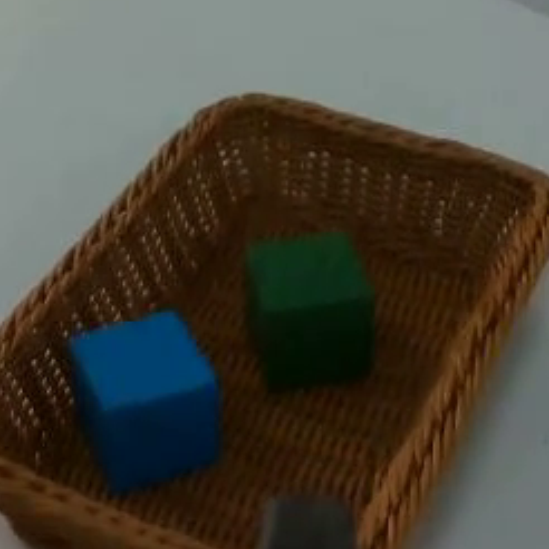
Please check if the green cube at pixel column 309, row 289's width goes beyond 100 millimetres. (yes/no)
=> No
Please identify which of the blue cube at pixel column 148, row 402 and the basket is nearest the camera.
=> The blue cube
